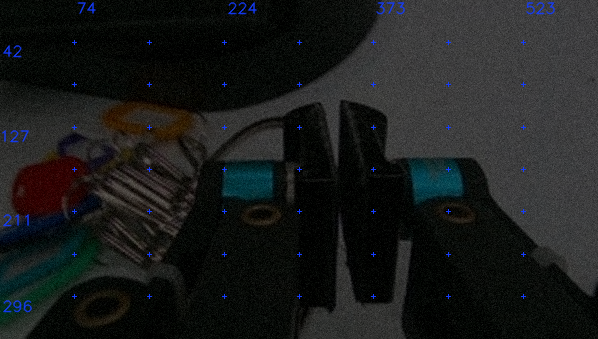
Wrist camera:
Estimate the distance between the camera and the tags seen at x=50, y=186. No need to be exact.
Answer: The depth is 18 centimetres.
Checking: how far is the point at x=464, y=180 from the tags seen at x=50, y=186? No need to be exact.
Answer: Roughly 16 centimetres in a straight line.
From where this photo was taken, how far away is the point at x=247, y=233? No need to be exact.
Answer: 7 centimetres.
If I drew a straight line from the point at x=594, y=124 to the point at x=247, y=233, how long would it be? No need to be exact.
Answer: Somewhere around 15 centimetres.
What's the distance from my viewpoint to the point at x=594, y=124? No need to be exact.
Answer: 17 centimetres.
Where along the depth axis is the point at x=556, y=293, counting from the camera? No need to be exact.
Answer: The point at x=556, y=293 sits about 6 centimetres away.
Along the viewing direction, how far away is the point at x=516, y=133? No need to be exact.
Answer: 17 centimetres or so.
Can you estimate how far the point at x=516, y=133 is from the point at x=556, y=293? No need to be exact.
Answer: I'd say 12 centimetres.
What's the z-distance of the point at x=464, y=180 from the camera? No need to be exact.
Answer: It's about 9 centimetres away.
